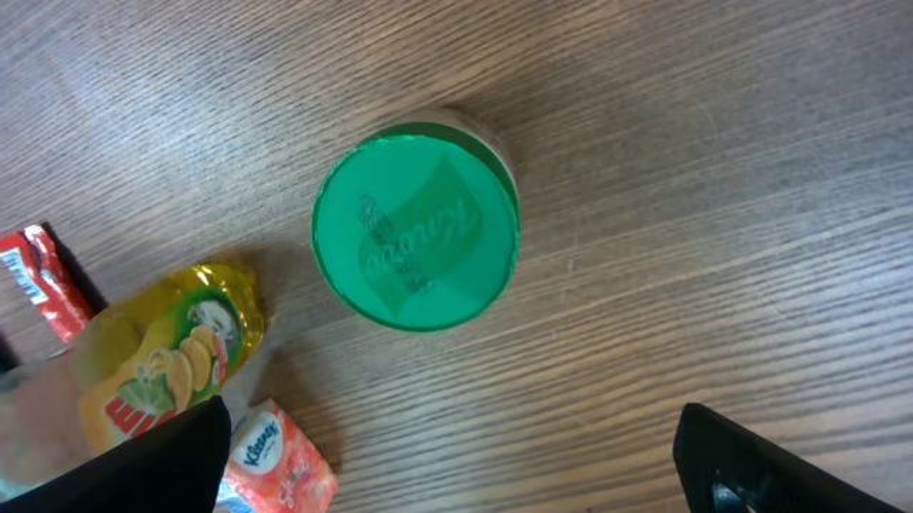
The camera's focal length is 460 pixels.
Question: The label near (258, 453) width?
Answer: ~0.9 inches.

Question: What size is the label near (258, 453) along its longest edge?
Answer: ~1.3 inches.

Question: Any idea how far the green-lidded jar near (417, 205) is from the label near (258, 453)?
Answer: ~7.5 inches.

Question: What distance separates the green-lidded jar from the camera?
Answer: ~5.5 inches.

